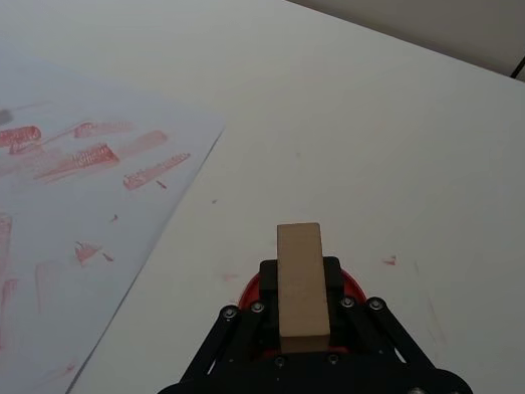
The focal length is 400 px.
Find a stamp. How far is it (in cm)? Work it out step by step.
Pixel: (301, 287)
Endpoints: (277, 289), (326, 286)
Size in the image = √((326 - 277)² + (289 - 286)²) = 49 px
Actual size ≈ 1.8 cm
Depth = focal length × actual size / size in the image = 400 × 1.8 / 49 = 14.7 cm
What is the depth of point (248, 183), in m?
0.23
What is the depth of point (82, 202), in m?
0.21
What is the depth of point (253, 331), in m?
0.13
